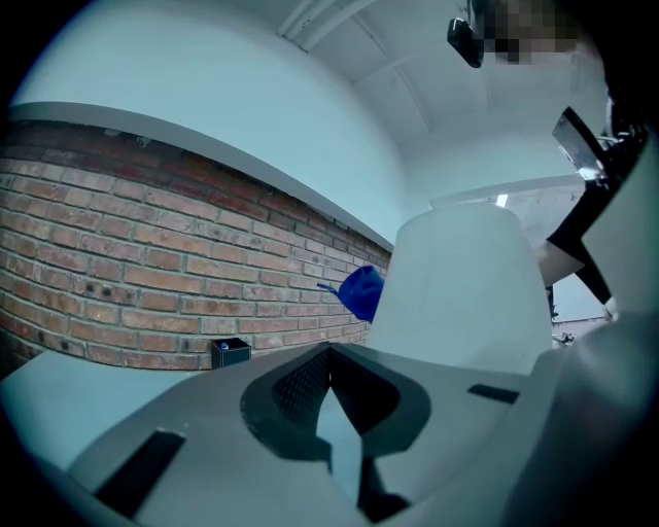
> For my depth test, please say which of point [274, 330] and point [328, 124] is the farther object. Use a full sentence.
Given point [274, 330] and point [328, 124], the farther one from the lens is point [328, 124].
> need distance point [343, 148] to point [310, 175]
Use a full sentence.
The segment joining point [343, 148] and point [310, 175] has a length of 15.6 inches.
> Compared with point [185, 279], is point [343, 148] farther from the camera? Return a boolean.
True
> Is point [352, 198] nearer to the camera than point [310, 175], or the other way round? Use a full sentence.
Weighing point [310, 175] against point [352, 198] for camera distance, the nearer is point [310, 175].
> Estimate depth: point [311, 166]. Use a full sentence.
The estimated depth of point [311, 166] from the camera is 22.4 inches.
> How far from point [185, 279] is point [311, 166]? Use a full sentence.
Measured point to point, point [311, 166] and point [185, 279] are 23.7 inches apart.
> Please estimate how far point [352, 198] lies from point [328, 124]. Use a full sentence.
As the crow flies, point [352, 198] to point [328, 124] is 18.3 inches.
